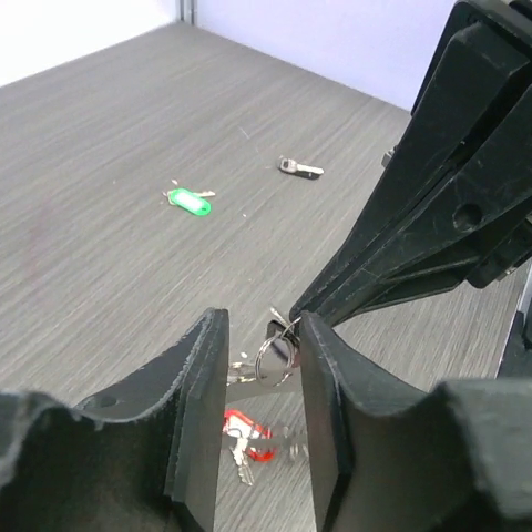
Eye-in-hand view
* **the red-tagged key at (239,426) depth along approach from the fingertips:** 3.3 centimetres
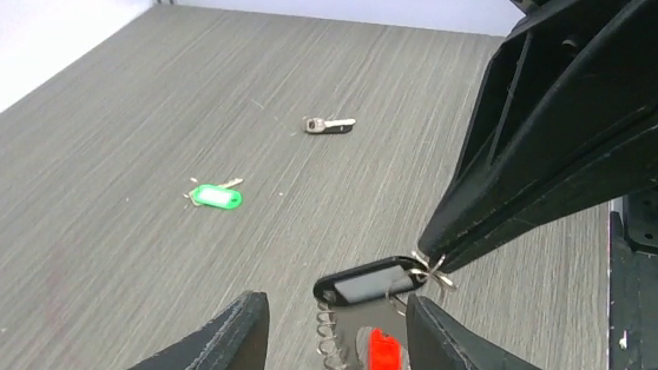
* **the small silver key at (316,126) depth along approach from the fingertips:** 33.5 centimetres
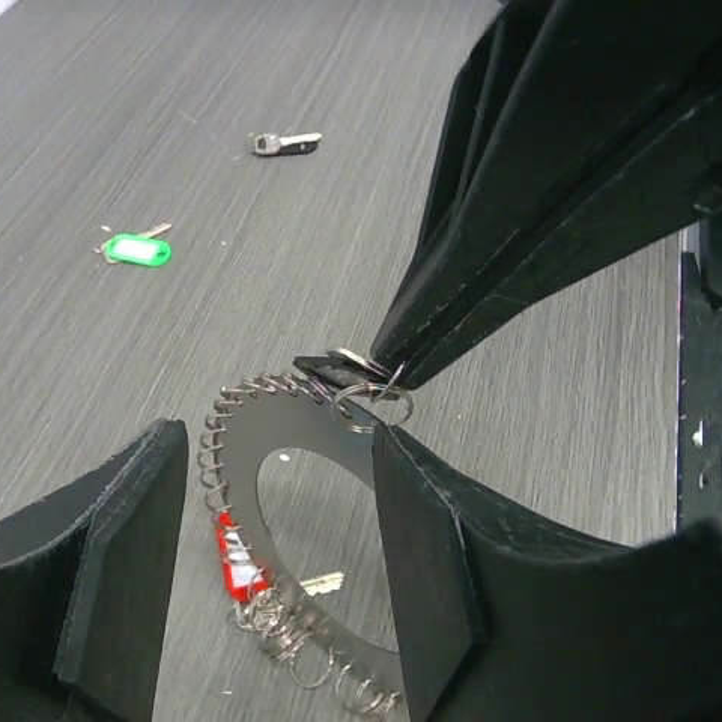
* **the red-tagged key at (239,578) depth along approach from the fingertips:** 1.3 centimetres
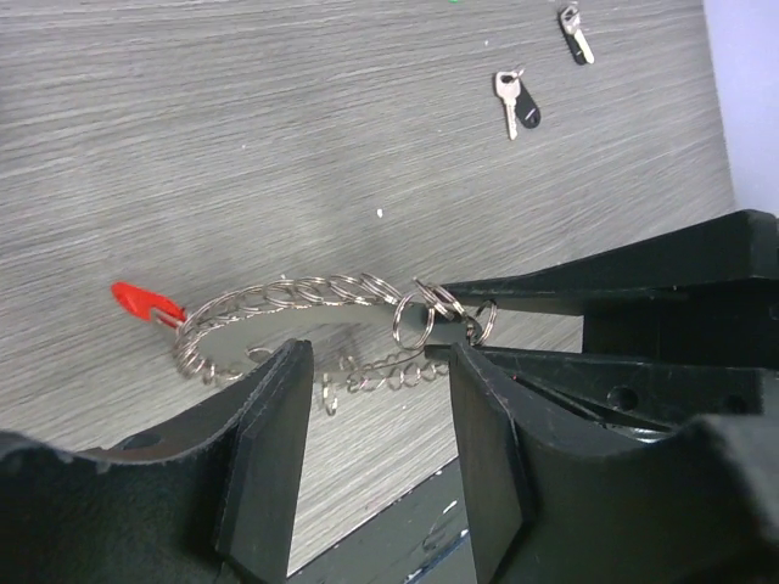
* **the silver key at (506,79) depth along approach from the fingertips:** 29.3 centimetres
